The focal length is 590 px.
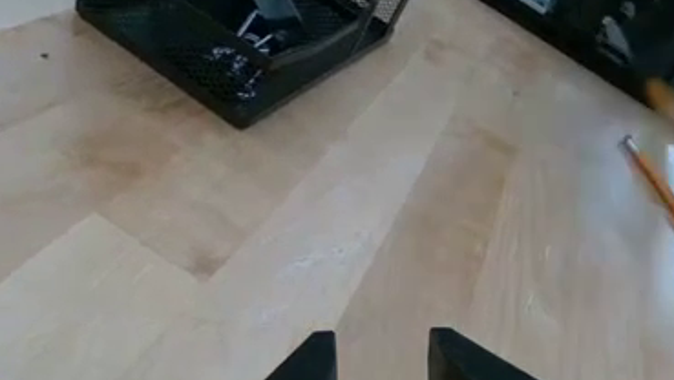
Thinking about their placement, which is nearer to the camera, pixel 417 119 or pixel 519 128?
pixel 417 119

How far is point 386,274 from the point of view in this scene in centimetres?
24.6

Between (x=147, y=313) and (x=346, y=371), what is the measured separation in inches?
2.74

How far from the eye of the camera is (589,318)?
0.289 meters

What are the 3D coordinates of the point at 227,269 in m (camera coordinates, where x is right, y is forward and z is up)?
(-0.039, 0.210, -0.029)

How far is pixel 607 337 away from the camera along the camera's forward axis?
0.935 feet

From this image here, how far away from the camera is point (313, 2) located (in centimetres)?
33.4

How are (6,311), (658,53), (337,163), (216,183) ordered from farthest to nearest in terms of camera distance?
(658,53)
(337,163)
(216,183)
(6,311)

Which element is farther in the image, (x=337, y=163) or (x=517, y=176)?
(x=517, y=176)

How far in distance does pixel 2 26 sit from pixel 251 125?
11.3cm

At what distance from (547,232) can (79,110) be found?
246mm

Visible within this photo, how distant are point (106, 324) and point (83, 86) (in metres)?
0.118

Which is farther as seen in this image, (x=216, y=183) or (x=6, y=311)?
(x=216, y=183)

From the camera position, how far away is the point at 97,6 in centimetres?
28.3

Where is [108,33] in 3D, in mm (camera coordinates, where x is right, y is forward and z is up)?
(-107, 282, 73)

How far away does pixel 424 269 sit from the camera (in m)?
0.260

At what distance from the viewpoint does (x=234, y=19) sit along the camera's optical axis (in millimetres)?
302

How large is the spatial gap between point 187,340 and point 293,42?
0.631ft

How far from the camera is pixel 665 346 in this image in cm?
30.1

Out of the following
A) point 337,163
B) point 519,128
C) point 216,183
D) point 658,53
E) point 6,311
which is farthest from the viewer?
point 519,128

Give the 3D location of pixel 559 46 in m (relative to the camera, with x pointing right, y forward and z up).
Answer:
(0.219, 0.600, 0.140)

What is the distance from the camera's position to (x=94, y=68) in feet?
0.855

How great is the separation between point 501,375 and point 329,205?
0.184m
